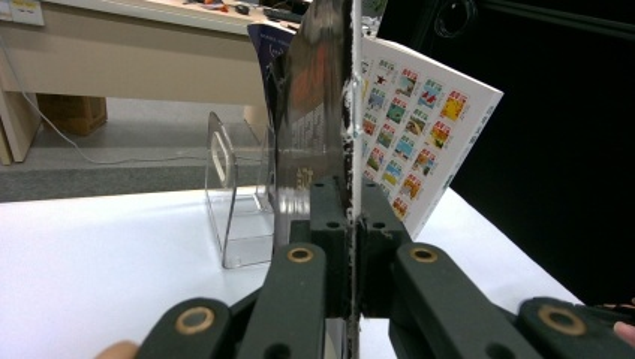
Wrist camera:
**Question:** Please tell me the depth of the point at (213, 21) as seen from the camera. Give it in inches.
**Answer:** 53.4 in or so.

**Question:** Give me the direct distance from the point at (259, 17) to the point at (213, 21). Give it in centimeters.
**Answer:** Just about 27.6 cm.

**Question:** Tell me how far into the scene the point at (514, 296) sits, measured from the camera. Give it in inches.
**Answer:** Looks like 18.4 in.

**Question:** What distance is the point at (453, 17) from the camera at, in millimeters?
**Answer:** Looks like 1310 mm.

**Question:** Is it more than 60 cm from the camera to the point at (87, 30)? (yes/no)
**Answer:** Yes

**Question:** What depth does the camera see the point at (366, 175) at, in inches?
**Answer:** The point at (366, 175) sits about 18.2 in away.

